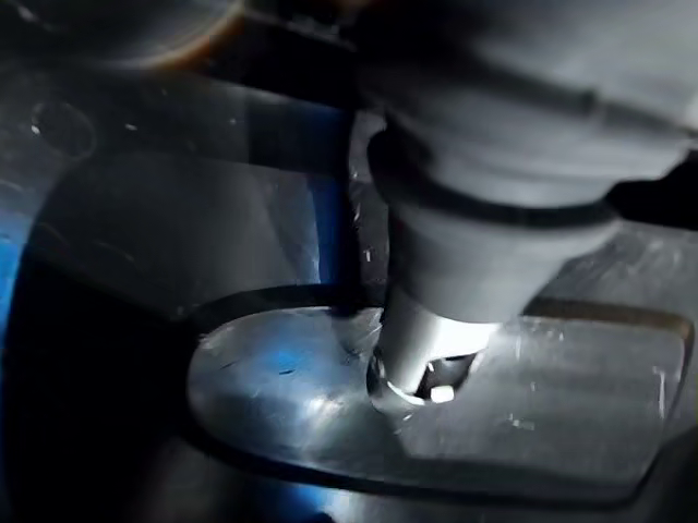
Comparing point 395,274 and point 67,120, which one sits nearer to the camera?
point 395,274

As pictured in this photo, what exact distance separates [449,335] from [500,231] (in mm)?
25

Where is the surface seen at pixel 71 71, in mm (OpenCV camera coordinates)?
(-78, -55, 89)

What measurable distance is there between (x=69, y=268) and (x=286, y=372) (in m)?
0.078

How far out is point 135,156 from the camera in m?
0.097

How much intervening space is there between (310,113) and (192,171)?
39 mm

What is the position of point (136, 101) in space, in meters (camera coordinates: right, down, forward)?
(-0.062, -0.047, 0.092)

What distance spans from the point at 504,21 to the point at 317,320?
92mm

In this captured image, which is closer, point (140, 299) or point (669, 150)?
point (669, 150)

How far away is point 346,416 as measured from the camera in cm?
12.8

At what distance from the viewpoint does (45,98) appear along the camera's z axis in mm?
90

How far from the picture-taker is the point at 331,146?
9.4cm

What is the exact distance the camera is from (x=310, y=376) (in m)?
0.122

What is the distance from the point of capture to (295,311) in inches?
4.37

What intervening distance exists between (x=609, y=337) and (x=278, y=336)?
5.47 inches

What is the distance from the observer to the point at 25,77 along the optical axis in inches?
3.45

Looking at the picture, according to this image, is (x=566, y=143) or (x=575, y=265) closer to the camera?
(x=566, y=143)

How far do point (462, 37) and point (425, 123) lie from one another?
0.029 metres

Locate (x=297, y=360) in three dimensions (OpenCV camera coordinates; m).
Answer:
(-0.022, 0.032, 0.119)

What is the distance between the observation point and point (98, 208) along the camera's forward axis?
0.333 feet

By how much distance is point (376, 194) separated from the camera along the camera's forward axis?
0.315 feet
